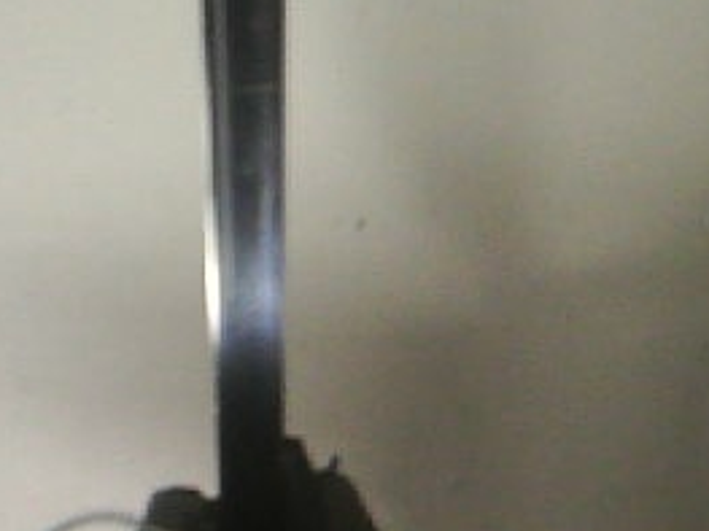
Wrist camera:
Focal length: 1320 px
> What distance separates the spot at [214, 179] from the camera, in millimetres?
150 mm
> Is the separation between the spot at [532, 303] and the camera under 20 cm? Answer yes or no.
yes
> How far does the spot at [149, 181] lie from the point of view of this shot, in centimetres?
15.4 cm
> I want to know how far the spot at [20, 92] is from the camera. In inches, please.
6.1 in
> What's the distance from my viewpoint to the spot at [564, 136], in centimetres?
14.6 cm
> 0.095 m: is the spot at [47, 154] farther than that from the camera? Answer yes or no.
yes
